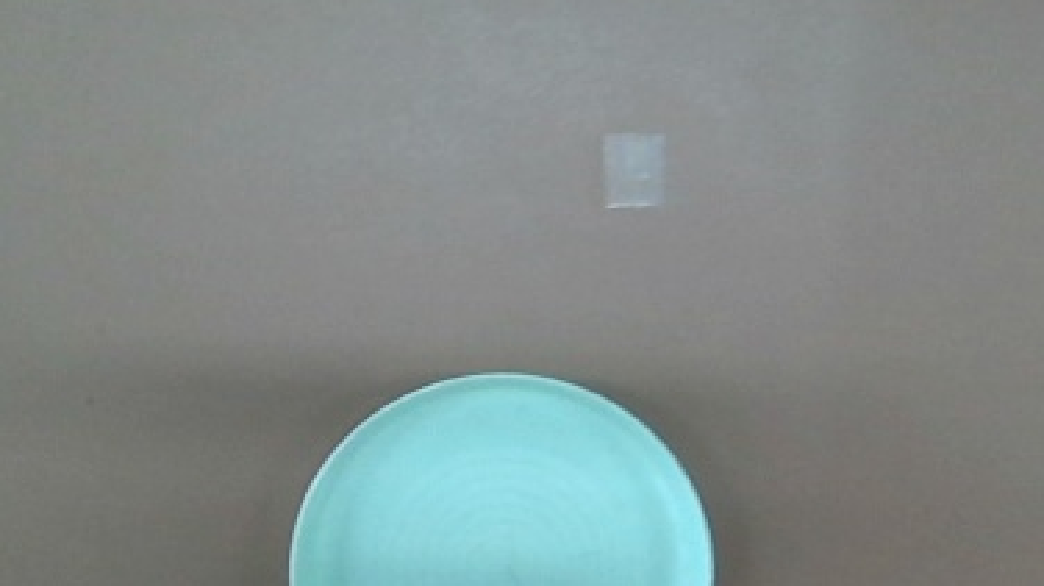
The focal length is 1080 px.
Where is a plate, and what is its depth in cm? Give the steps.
Location: (503, 562)
Edges: (290, 574), (712, 574)
Span in the image = 712 - 290 = 422 px
Physical span: about 18.4 cm
Distance = focal length * physical span / span in the image = 1080 * 18.4 / 422 = 47.1 cm
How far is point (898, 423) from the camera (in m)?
0.482
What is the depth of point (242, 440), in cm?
46.7
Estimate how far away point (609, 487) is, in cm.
47.8
